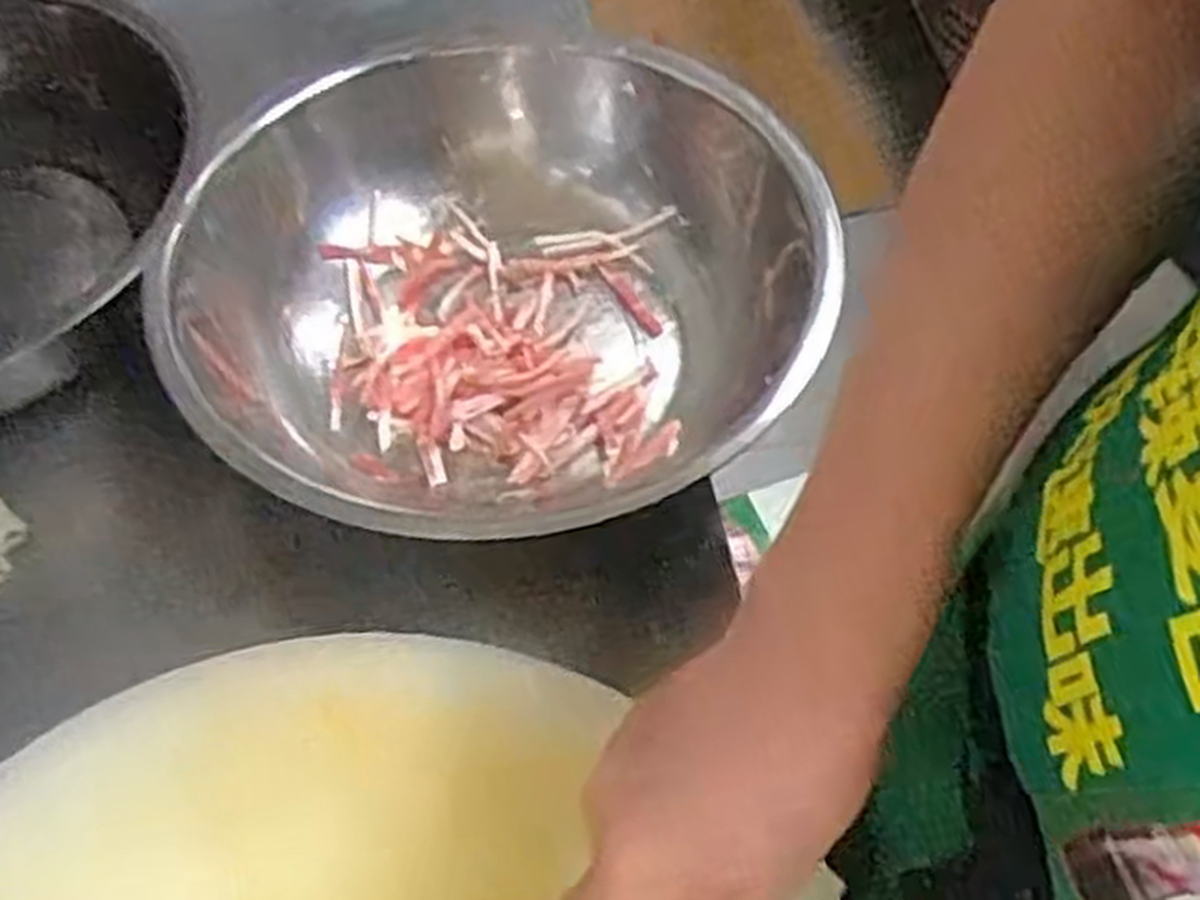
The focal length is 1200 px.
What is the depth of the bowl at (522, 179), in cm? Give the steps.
Opposite edges: (141, 292), (846, 292)
Actual span ≈ 42.2 cm
Span in pixels = 846 - 141 = 705 px
Distance = focal length * actual span / span in pixels = 1200 * 42.2 / 705 = 71.8 cm
